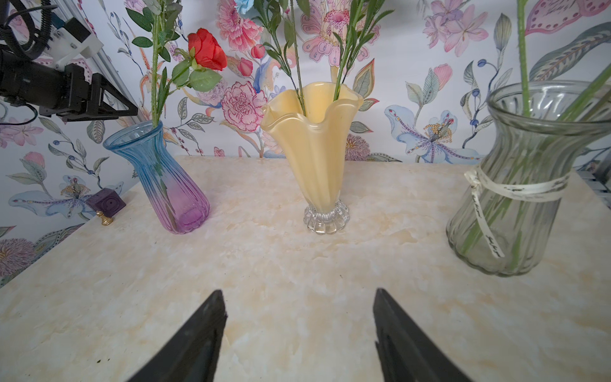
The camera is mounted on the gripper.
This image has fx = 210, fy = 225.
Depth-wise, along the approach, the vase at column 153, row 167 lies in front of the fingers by 0.312 metres.
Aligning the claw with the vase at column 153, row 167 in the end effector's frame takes 0.280 metres left and 0.070 metres down.
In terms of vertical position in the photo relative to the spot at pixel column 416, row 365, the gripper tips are further up.
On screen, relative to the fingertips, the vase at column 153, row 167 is higher.
